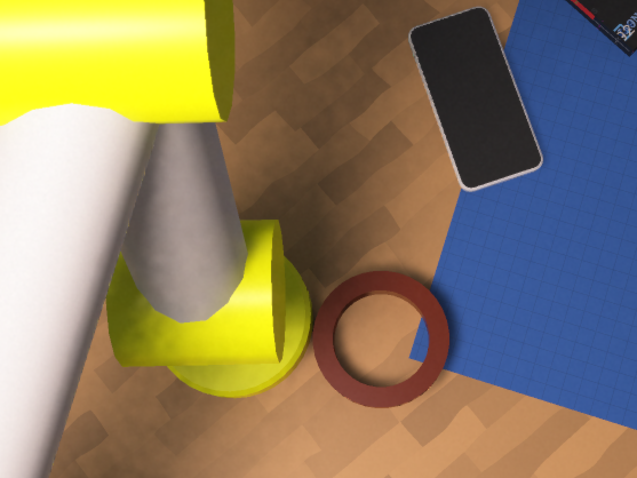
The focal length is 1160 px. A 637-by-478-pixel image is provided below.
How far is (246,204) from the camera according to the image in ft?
3.143

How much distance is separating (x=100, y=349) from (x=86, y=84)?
0.476 m

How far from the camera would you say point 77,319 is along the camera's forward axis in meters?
0.562

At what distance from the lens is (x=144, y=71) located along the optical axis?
496 millimetres

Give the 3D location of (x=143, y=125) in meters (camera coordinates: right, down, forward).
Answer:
(-0.080, -0.052, 0.531)

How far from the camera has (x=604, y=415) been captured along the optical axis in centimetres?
90.8

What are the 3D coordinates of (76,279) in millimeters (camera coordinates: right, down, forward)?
(-114, 19, 549)

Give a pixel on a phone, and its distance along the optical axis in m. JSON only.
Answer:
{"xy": [475, 98], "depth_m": 0.952}

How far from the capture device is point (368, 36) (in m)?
0.977

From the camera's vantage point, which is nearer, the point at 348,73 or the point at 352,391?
the point at 352,391

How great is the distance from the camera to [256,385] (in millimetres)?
896

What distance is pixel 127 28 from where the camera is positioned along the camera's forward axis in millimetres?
488

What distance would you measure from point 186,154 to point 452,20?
444mm

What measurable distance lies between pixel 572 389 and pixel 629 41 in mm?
287

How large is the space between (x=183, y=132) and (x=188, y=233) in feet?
0.283

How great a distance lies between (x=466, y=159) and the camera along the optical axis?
3.096ft
